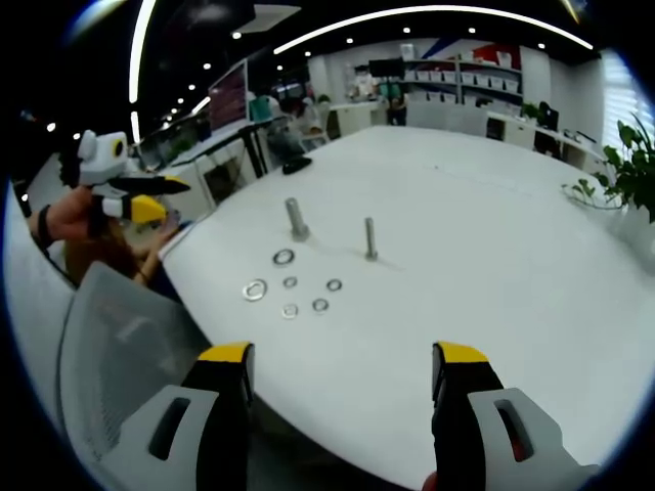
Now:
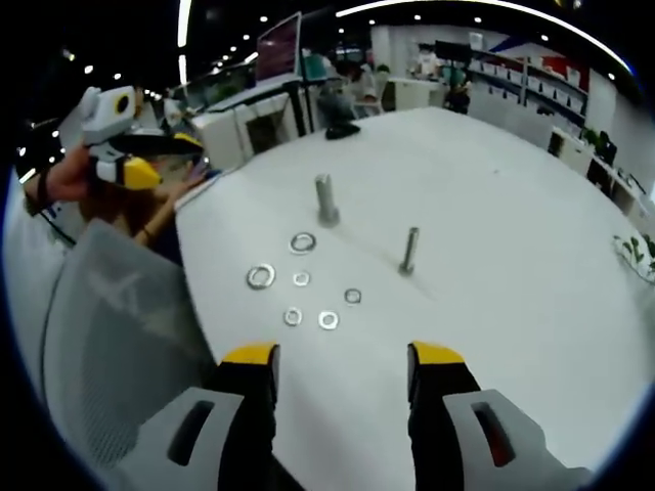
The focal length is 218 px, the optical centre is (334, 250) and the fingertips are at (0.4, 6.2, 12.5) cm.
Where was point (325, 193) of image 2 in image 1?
[295, 213]
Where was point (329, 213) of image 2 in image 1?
[299, 229]
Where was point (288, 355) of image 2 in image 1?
[287, 345]
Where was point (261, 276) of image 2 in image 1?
[255, 290]
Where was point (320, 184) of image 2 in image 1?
[290, 206]
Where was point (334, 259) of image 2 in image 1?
[312, 263]
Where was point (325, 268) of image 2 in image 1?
[307, 271]
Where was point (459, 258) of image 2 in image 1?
[414, 238]
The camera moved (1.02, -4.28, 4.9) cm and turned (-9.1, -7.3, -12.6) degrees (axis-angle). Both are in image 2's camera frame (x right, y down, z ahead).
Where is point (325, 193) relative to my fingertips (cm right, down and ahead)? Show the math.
Same point in image 1: (295, 213)
Lens distortion: small
Without the rotation = (295, 213) rotated by (9.1, 7.3, 12.6) degrees = (335, 172)
Shift in y = 172 − 193 = -21 px
Pixels from centre = 172 − 250 = -78 px
Depth = (focal length × move down − pixels from centre × move ahead) / shift = (218 × (-4.28) − (-78) × 4.9) / (-21) = (-933.04 − (-382.2)) / (-21) = -550.84 / (-21) = 26.2 cm
Right of the camera ≈ -1.1 cm
Down from the camera ≈ -7.0 cm
From the fingertips = (right, down, depth) − fingertips = (-1.1, -7.0, 26.2) − (0.4, 6.2, 12.5) = (-1.5, -13.2, 13.7) cm
Between the fingers? no
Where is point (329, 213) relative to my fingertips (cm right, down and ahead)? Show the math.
Same point in image 1: (299, 229)
Lens distortion: small
Without the rotation = (299, 229) rotated by (9.1, 7.3, 12.6) degrees = (336, 190)
Shift in y = 190 − 213 = -23 px
Pixels from centre = 190 − 250 = -60 px
Depth = (focal length × move down − pixels from centre × move ahead) / shift = (218 × (-4.28) − (-60) × 4.9) / (-23) = (-933.04 − (-294)) / (-23) = -639.04 / (-23) = 27.8 cm
Right of the camera = (x − centre x) × depth / focal length = (329 − 334) × 27.8 / 218 = -0.6 cm
Down from the camera = (y − centre y) × depth / focal length = (213 − 250) × 27.8 / 218 = -4.7 cm
From the fingertips = (right, down, depth) − fingertips = (-0.6, -4.7, 27.8) − (0.4, 6.2, 12.5) = (-1.0, -10.9, 15.3) cm
Between the fingers? no
